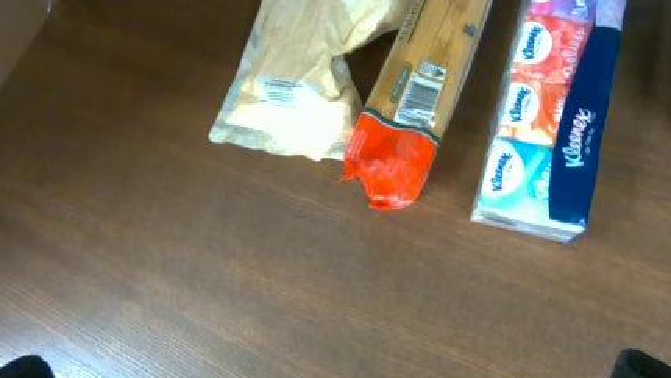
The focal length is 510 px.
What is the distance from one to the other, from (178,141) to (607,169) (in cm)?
36.8

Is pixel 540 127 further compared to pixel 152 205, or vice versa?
pixel 152 205

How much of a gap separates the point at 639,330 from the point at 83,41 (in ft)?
1.880

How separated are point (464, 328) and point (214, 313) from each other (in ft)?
0.648

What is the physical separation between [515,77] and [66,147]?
0.414 meters

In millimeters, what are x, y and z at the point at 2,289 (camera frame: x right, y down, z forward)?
(-297, 90, 458)

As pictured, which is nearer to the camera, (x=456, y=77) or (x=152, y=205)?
(x=456, y=77)

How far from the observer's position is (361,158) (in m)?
0.366

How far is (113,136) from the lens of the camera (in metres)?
0.490

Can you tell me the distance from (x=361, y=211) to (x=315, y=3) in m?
0.185

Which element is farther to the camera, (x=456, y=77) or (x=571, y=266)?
(x=456, y=77)

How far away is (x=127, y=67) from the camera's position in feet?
1.691

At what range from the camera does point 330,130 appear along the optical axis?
41.2 cm

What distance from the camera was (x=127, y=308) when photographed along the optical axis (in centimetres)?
42.7

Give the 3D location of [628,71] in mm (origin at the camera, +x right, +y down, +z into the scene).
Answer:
(242, -97, 411)

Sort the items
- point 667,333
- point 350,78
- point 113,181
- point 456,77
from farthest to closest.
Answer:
point 113,181 → point 350,78 → point 456,77 → point 667,333

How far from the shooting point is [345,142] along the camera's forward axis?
41.2cm

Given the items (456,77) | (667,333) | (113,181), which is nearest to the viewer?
(667,333)

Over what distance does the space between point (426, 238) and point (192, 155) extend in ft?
0.732

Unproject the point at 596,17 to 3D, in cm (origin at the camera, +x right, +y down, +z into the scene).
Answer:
(19.5, -12.7, 37.2)

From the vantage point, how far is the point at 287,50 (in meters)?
0.441

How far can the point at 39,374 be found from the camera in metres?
0.093

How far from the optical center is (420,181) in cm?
38.8
